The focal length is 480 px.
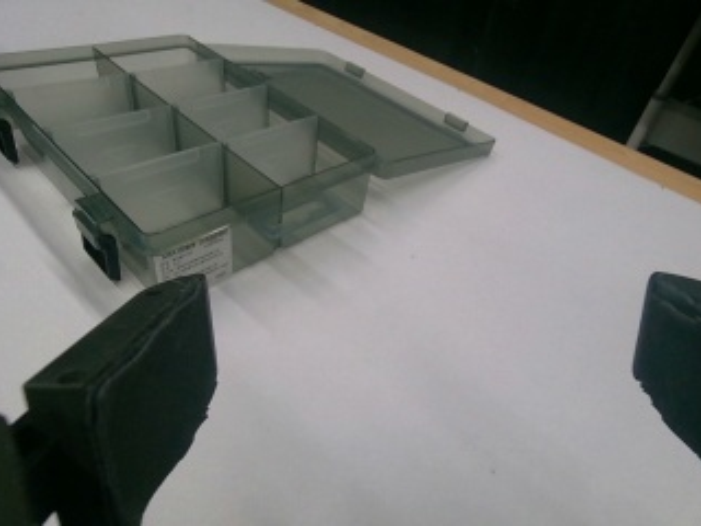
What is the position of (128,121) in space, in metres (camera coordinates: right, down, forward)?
(-0.115, -0.074, 0.254)

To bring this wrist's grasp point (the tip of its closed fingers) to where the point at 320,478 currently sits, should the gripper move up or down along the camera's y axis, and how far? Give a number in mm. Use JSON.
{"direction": "down", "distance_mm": 69}

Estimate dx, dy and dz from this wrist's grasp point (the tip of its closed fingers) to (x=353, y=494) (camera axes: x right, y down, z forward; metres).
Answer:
(-0.015, 0.074, 0.053)

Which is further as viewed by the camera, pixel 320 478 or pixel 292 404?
pixel 292 404

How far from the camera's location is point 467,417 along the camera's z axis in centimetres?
19.1

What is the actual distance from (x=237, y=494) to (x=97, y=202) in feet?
0.422

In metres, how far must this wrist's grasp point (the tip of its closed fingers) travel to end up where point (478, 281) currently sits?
0.151

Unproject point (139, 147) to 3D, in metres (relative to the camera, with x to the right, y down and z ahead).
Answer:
(-0.115, -0.063, 0.266)

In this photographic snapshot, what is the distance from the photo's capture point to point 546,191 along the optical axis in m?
0.333

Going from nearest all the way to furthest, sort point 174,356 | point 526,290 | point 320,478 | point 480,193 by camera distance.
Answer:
point 174,356
point 320,478
point 526,290
point 480,193

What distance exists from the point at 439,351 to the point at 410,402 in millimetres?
31

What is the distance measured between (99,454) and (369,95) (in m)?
0.388

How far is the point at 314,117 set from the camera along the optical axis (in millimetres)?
275

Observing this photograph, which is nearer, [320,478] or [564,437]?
[320,478]

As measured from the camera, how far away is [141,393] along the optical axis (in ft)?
0.222

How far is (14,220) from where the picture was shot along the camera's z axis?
0.244 metres

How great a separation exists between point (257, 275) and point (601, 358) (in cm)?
17.2

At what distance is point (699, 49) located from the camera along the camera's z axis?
4.097ft

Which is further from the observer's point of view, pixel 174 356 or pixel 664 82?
pixel 664 82

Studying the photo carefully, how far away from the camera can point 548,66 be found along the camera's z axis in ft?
4.986

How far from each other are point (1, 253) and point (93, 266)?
4.1cm

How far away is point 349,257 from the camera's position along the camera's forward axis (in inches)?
10.06

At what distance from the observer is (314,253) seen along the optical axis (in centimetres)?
25.4

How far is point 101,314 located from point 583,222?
0.285 m

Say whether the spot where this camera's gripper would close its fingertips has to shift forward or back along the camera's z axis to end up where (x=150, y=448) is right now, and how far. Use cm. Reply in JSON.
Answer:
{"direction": "back", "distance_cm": 4.2}

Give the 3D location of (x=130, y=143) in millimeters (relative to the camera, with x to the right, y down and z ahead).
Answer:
(-117, -64, 262)

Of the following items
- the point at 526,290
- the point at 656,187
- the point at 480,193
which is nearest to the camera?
the point at 526,290
